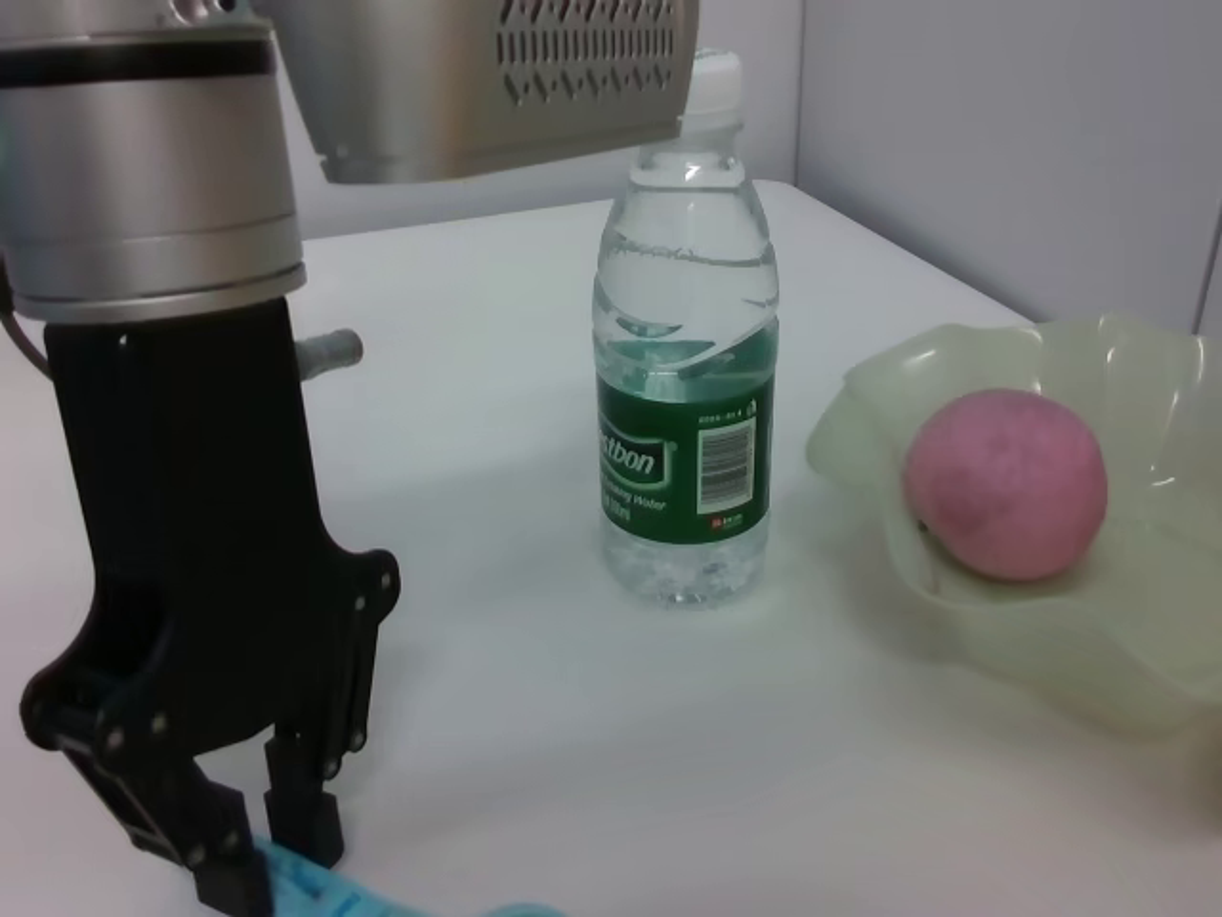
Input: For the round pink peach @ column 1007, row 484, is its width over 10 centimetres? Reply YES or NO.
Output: NO
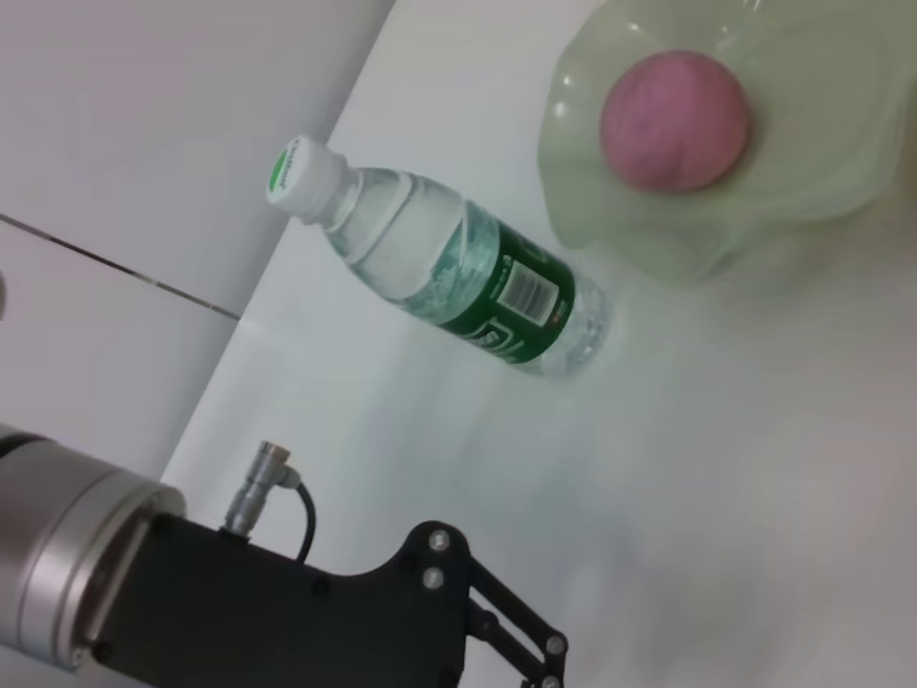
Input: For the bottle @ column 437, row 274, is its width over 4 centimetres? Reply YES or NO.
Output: YES
